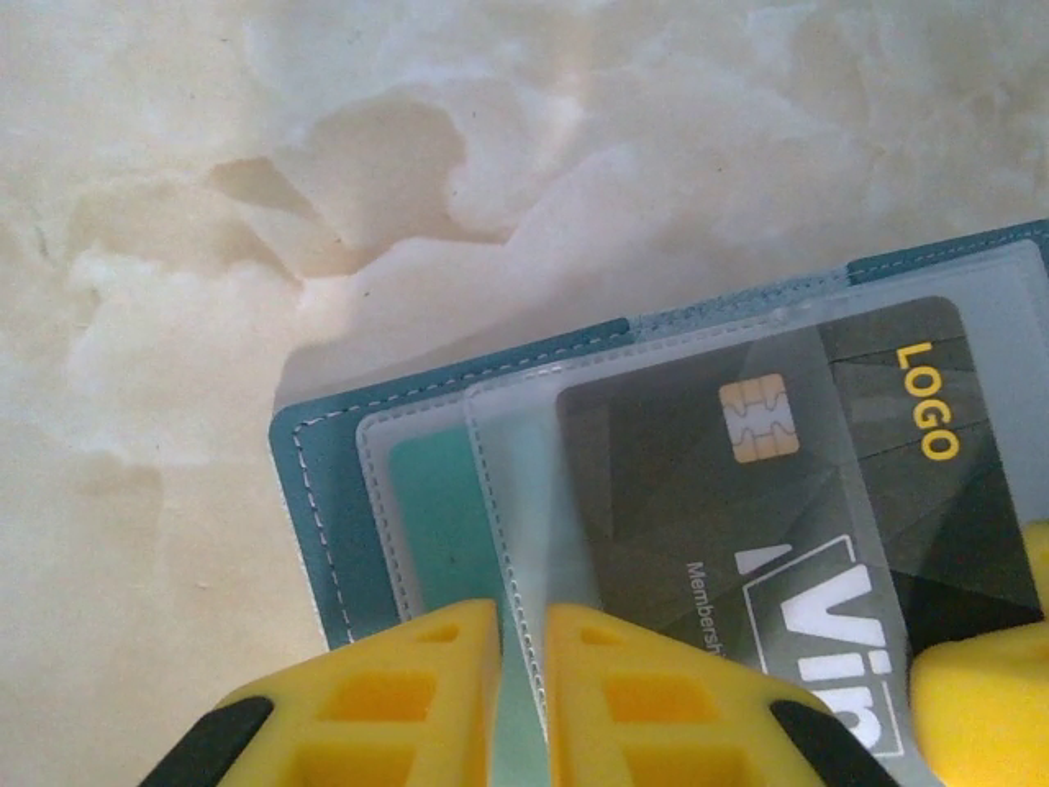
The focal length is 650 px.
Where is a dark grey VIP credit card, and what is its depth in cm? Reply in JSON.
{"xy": [795, 507], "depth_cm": 9.2}
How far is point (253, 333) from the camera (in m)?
0.095
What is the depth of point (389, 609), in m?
0.093
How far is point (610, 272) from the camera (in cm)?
11.6
